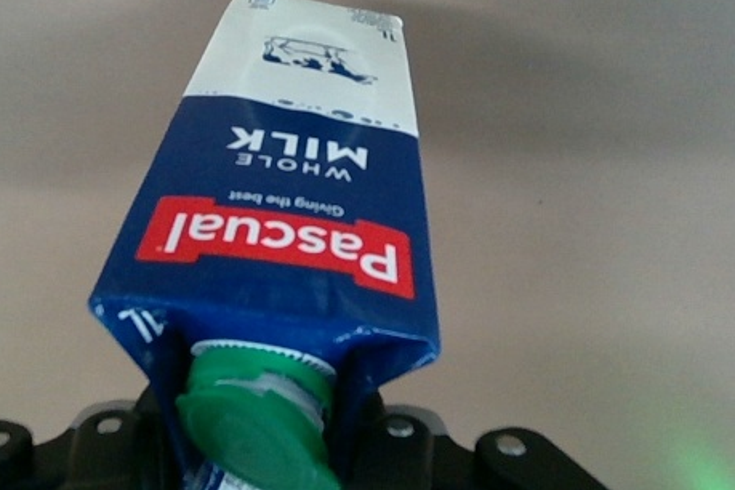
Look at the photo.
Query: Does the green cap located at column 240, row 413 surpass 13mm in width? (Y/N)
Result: Y
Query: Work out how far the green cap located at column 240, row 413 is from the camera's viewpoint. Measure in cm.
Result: 10.8cm
